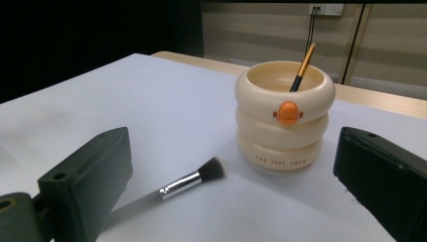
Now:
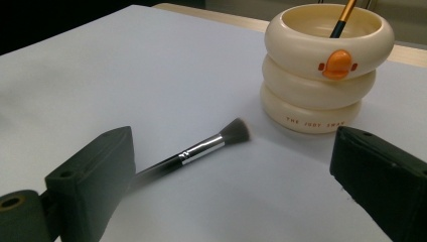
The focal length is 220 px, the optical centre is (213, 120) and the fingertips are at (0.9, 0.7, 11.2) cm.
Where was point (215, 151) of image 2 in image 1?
[193, 188]
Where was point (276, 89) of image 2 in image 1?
[246, 132]
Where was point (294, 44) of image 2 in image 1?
[255, 97]
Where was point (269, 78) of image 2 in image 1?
[241, 123]
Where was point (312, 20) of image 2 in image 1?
[277, 74]
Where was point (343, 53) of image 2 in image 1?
[291, 104]
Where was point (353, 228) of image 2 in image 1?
out of view
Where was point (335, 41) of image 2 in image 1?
[286, 94]
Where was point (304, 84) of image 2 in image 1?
[269, 128]
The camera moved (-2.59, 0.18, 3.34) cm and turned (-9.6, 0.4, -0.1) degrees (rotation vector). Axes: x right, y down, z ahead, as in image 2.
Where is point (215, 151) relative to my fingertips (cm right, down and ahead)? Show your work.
Match in image 1: (193, 188)
Lens distortion: small
Without the rotation = (193, 188) rotated by (9.6, -0.4, 0.1) degrees = (192, 149)
Shift in x = 192 − 215 = -23 px
Pixels from centre = 192 − 213 = -21 px
Depth = (focal length × move right − pixels from centre × move ahead) / shift = (220 × (-2.59) − (-21) × 3.34) / (-23) = (-569.8 − (-70.14)) / (-23) = -499.66 / (-23) = 21.7 cm
Right of the camera = (x − centre x) × depth / focal length = (215 − 213) × 21.7 / 220 = 0.2 cm
Down from the camera = (y − centre y) × depth / focal length = (151 − 120) × 21.7 / 220 = 3.1 cm
Offset = (right, down, depth) − fingertips = (0.2, 3.1, 21.7) − (0.9, 0.7, 11.2) = (-0.7, 2.4, 10.5) cm
Is that point where the fingertips would close? no
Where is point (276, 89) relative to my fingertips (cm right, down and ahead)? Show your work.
Match in image 1: (246, 132)
Lens distortion: small
Without the rotation = (246, 132) rotated by (9.6, -0.4, 0.1) degrees = (245, 95)
Shift in x = 245 − 276 = -31 px
Pixels from centre = 245 − 213 = 32 px
Depth = (focal length × move right − pixels from centre × move ahead) / shift = (220 × (-2.59) − 32 × 3.34) / (-31) = (-569.8 − 106.88) / (-31) = -676.68 / (-31) = 21.8 cm
Right of the camera = (x − centre x) × depth / focal length = (276 − 213) × 21.8 / 220 = 6.2 cm
Down from the camera = (y − centre y) × depth / focal length = (89 − 120) × 21.8 / 220 = -3.1 cm
Offset = (right, down, depth) − fingertips = (6.2, -3.1, 21.8) − (0.9, 0.7, 11.2) = (5.3, -3.8, 10.6) cm
Is that point where the fingertips would close? no
